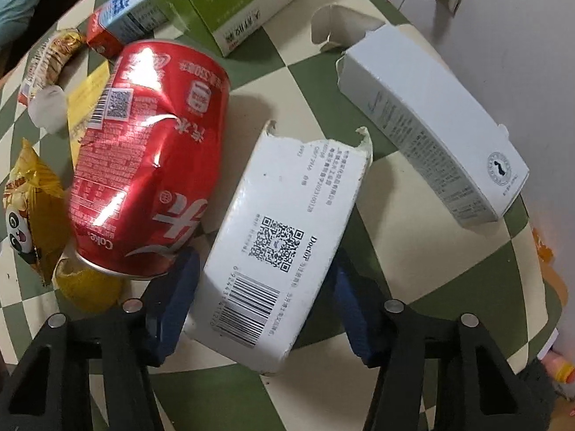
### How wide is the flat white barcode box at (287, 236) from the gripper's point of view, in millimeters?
42 mm.

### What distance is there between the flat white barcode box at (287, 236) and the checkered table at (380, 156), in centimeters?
6.9 cm.

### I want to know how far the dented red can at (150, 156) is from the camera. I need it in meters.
0.099 m.

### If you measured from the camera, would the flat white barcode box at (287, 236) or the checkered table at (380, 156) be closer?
The flat white barcode box.

